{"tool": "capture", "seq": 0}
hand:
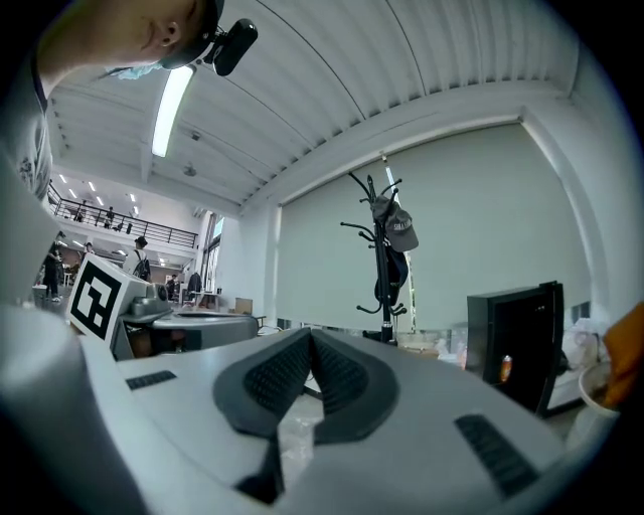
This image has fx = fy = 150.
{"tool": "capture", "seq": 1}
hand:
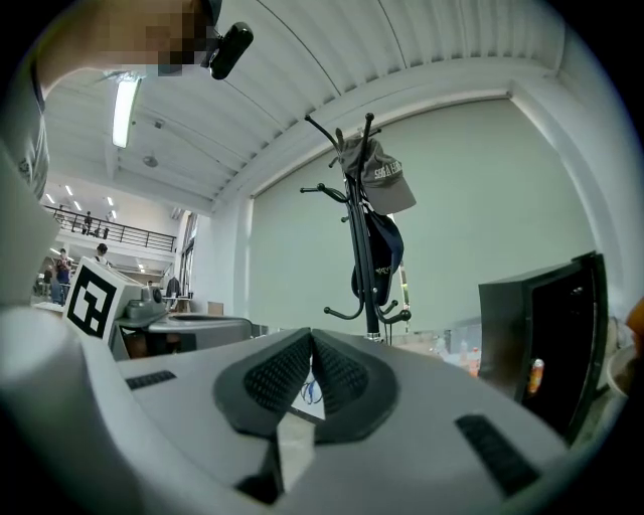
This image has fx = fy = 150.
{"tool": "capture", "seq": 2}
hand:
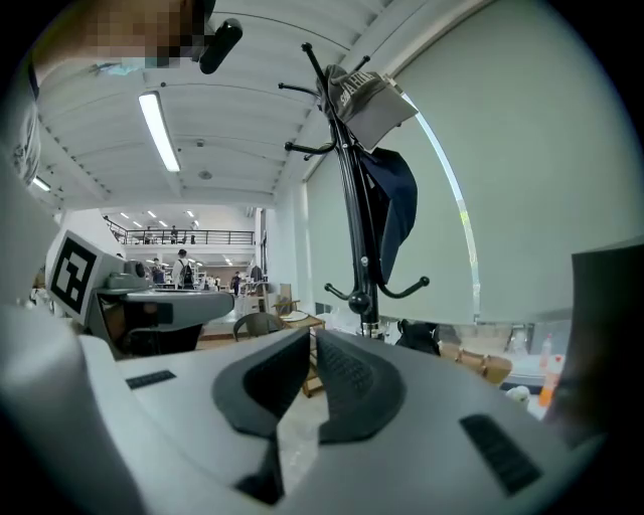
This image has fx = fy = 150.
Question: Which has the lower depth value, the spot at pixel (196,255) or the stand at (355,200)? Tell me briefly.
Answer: The stand at (355,200) is nearer.

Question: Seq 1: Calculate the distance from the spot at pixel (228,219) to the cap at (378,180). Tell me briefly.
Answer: Estimated: 7.5 ft.

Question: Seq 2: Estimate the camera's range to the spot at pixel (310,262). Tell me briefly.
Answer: The depth is 6.8 ft.

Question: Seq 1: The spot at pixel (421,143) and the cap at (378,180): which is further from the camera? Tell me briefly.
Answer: The spot at pixel (421,143), by depth.

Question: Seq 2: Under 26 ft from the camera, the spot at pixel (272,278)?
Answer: Yep.

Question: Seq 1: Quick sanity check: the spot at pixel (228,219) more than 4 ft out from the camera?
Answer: Yep.

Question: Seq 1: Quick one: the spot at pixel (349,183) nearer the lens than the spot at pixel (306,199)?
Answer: Yep.

